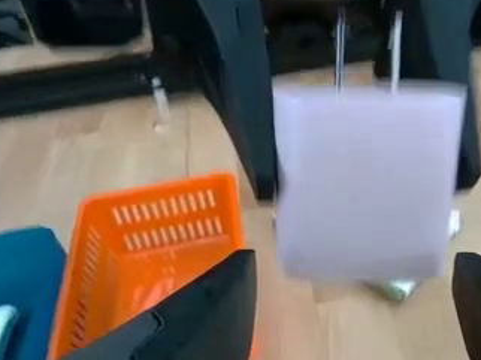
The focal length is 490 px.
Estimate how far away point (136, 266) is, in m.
0.366
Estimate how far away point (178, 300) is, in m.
0.079
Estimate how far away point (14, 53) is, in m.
0.624
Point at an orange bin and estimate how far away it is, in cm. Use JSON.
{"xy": [159, 232], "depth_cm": 36.9}
